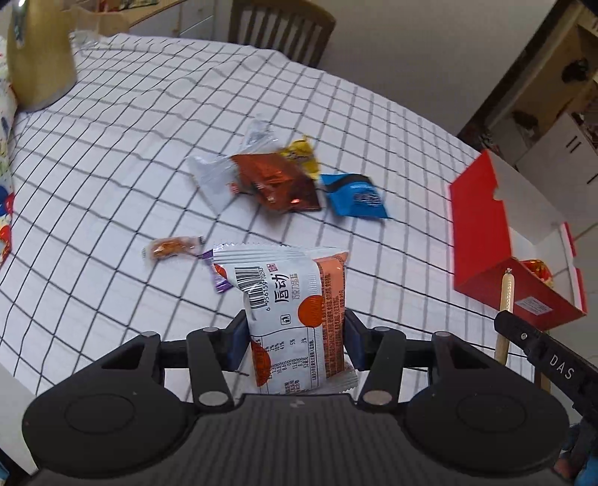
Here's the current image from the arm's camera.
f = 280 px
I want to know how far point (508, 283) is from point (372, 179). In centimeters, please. 25.1 cm
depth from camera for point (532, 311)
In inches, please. 12.2 in
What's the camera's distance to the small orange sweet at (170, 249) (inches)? 10.0 in
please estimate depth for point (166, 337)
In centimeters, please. 22.7 cm
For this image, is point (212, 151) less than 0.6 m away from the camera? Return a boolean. true
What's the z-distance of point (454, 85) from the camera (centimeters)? 94.4 cm
